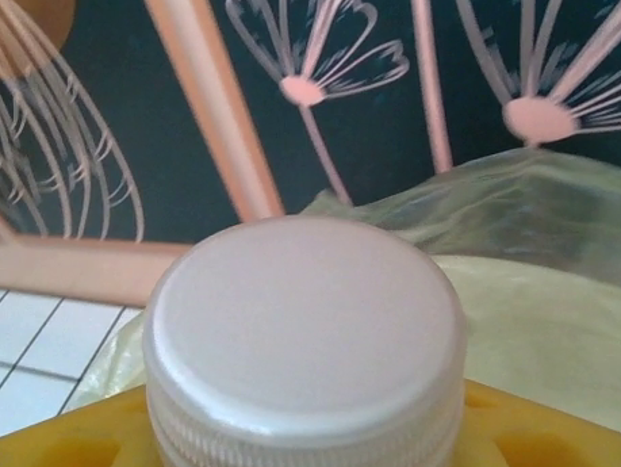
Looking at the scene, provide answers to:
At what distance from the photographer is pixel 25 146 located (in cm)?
47.8

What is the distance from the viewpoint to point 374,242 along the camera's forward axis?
0.240ft

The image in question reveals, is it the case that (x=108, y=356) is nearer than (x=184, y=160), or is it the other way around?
(x=108, y=356)

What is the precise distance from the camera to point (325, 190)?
0.415 metres

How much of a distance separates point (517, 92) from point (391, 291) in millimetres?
286

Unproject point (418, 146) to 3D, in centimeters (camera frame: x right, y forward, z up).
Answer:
(7.3, 36.1, 5.9)

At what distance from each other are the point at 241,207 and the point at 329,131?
0.123 m

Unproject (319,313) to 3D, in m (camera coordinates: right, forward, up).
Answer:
(0.001, 0.064, -0.009)

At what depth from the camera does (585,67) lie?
0.291 meters

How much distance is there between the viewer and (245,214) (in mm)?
463

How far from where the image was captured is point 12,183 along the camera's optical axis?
1.727 feet

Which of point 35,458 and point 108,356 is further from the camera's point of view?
point 108,356

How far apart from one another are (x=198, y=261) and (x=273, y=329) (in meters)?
0.016

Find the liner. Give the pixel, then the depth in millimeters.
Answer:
(579, 284), 184 millimeters

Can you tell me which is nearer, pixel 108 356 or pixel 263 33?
pixel 108 356

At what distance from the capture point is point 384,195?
403 millimetres

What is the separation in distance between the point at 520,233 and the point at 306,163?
0.756 ft

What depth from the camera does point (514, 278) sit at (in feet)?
0.648
